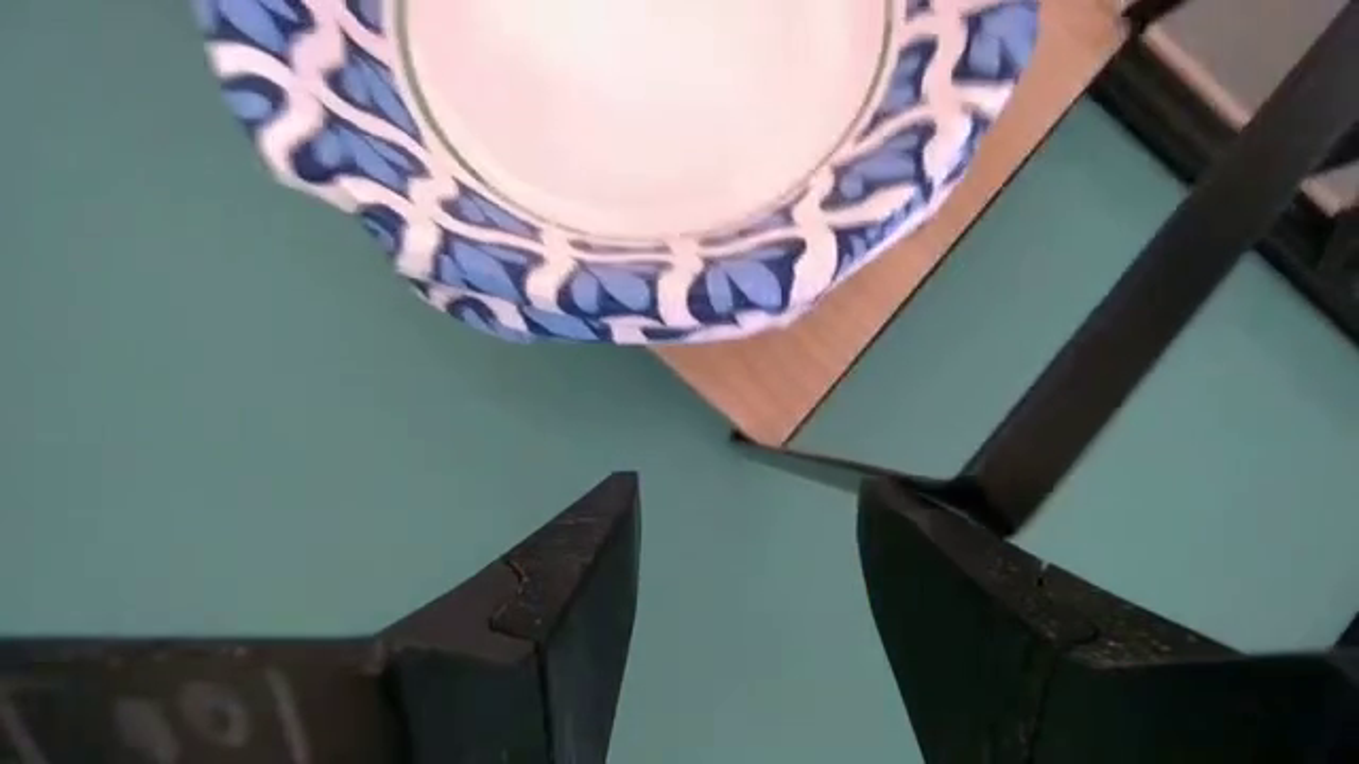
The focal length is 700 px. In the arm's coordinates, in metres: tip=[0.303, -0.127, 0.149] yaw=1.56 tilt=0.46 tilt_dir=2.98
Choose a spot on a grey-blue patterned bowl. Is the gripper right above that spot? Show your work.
Grey-blue patterned bowl: pixel (440, 113)
Where the gripper would land: (685, 474)
Gap right in the picture ≈ -0.070 m
Gap up in the picture ≈ 0.093 m
Picture right, in the arm's axes = (cos(yaw), sin(yaw)) = (cos(1.56), sin(1.56)) = (0.011, 1.000)
Picture up, in the arm's axes = (-sin(yaw), cos(yaw)) = (-1.000, 0.011)
Move = gap right * picture right + gap up * picture up = -0.070 * (0.011, 1.000) + 0.093 * (-1.000, 0.011) = (-0.094, -0.069) m
Target = tip + move = (0.303, -0.127) + (-0.094, -0.069) = (0.209, -0.196) m
Distance to move = sqrt((-0.094)^2 + (-0.069)^2) = 0.117 m
Lined up (within 0.02 m)? 0.117 >= 0.02, so no
